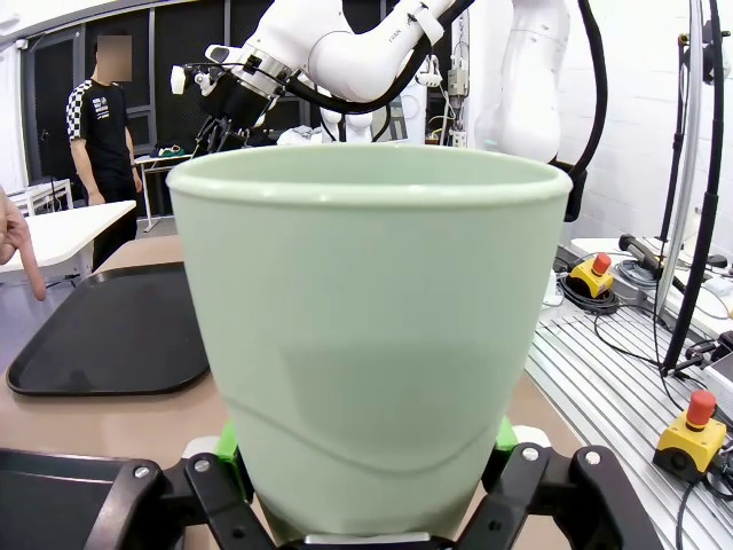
Input: Which has the larger depth value, the tumbler at (372,332) or pixel (151,154)?
Output: pixel (151,154)
Input: Work out how far pixel (29,105) is from the camera's viewpoint. I need it in m.
Output: 3.52 m
Input: Tell me the distance from the viewpoint to pixel (613,199). I need it in m.
Output: 2.64 m
Input: What distance separates pixel (191,416) from the camera (m)?
Output: 0.33 m
Input: Judge whether pixel (309,523) lies more than 0.043 m away from the camera. Answer yes or no.
Output: yes
Input: Determine whether pixel (464,120) is located at a distance greater than 3 m from the camera. Answer yes or no.
Output: yes
